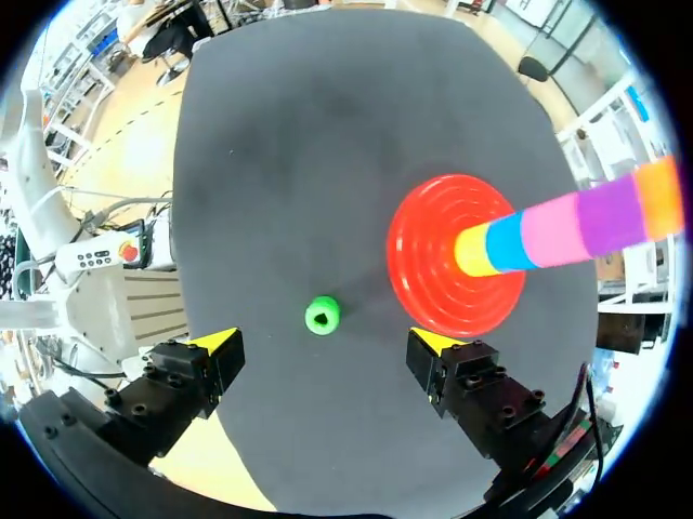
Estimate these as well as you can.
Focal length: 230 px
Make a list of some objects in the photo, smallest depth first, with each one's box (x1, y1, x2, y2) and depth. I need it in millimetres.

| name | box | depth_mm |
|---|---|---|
| green ring | [305, 295, 340, 335] | 169 |
| red plate | [387, 174, 525, 337] | 190 |

